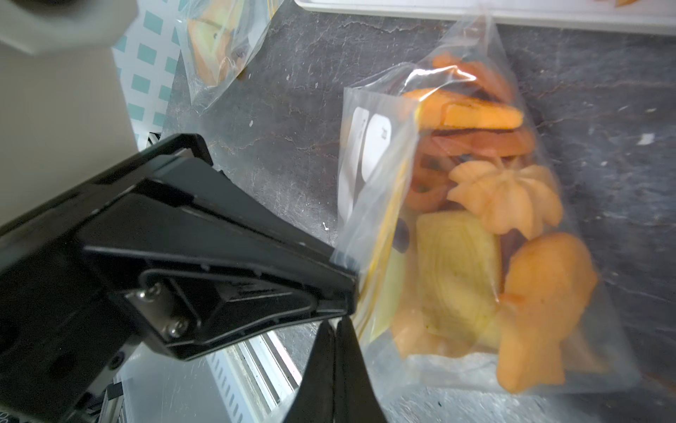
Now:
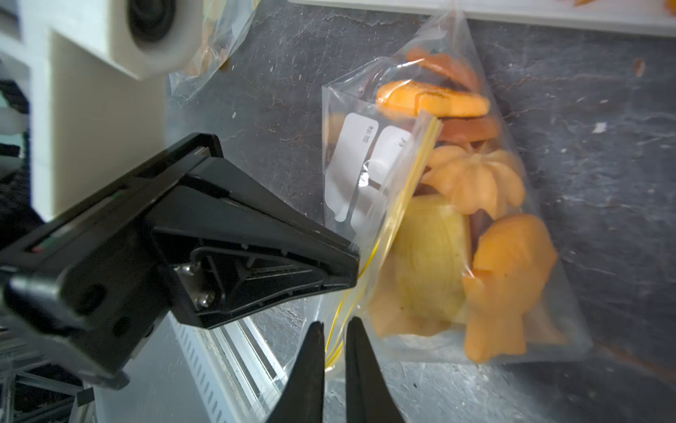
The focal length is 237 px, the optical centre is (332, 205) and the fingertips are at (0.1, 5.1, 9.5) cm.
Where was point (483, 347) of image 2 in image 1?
[518, 375]
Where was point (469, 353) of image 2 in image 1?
[502, 381]
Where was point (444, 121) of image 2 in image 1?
[472, 133]
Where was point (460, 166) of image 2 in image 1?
[490, 182]
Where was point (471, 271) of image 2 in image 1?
[501, 295]
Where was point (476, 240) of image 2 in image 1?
[507, 261]
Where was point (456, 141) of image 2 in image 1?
[485, 155]
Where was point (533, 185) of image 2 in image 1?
[569, 200]
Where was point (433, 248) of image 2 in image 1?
[460, 267]
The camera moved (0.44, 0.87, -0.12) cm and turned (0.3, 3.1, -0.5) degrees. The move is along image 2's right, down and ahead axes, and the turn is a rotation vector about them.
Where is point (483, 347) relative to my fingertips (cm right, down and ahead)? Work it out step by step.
In image 1: (518, 375)
Lens distortion: small
Corrected for the turn = (518, 375) rotated by (-0.3, -3.1, 0.5) degrees = (497, 372)
Shift in y = 372 - 347 = 25 px
Pixels from centre = 372 - 205 = 167 px
Depth = (focal length × move down - pixels from centre × move ahead) / shift = (237 × 0.87 - 167 × (-0.12)) / 25 = (206.19 - (-20.04)) / 25 = 226.23 / 25 = 9.0 cm
Right of the camera ≈ 5.8 cm
Down from the camera ≈ 5.1 cm
Offset = (right, down, depth) - fingertips = (5.8, 5.1, 9.0) - (0.1, 5.1, 9.5) = (5.7, 0.0, -0.5) cm
Would the fingertips close on that exact spot? no
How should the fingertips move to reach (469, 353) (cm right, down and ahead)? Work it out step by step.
In image 1: (502, 381)
Lens distortion: small
Corrected for the turn = (502, 381) rotated by (-0.3, -3.1, 0.5) degrees = (482, 378)
Shift in y = 378 - 353 = 25 px
Pixels from centre = 378 - 205 = 173 px
Depth = (focal length × move down - pixels from centre × move ahead) / shift = (237 × 0.87 - 173 × (-0.12)) / 25 = (206.19 - (-20.76)) / 25 = 226.95 / 25 = 9.1 cm
Right of the camera ≈ 5.3 cm
Down from the camera ≈ 5.3 cm
Offset = (right, down, depth) - fingertips = (5.3, 5.3, 9.1) - (0.1, 5.1, 9.5) = (5.2, 0.2, -0.4) cm
Would the fingertips close on that exact spot? no
